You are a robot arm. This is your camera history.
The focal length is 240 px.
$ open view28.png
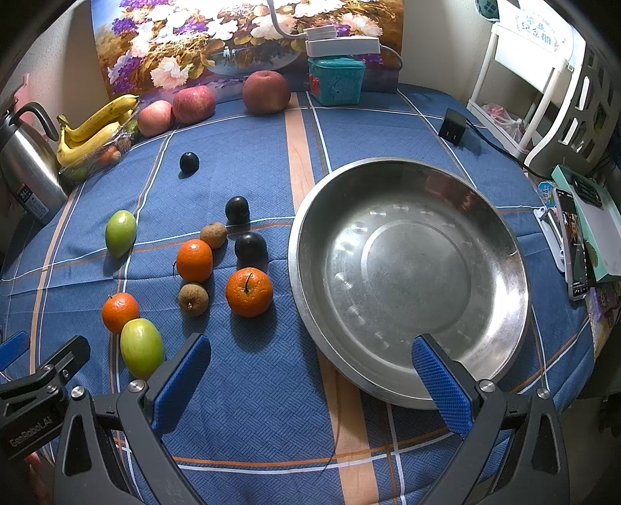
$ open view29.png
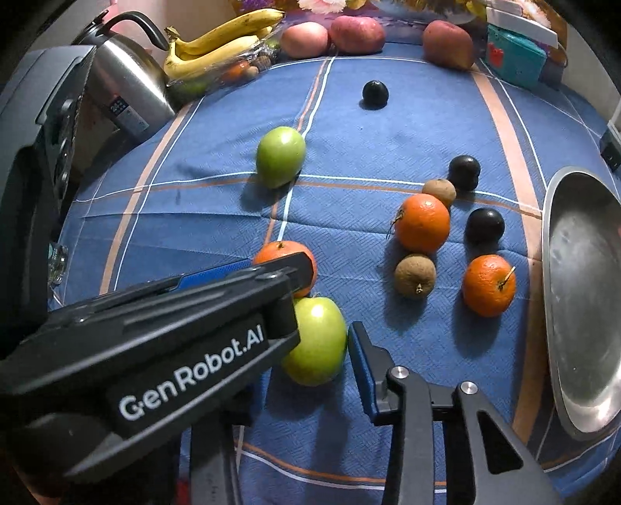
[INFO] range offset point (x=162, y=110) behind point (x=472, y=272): 16.5 cm
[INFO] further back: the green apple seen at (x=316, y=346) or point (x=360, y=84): point (x=360, y=84)
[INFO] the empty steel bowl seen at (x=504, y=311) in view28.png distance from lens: 16.8 cm
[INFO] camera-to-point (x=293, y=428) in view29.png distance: 12.7 cm
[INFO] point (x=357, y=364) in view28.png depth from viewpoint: 14.8 cm
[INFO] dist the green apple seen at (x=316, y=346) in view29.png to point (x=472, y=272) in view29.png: 9.5 cm
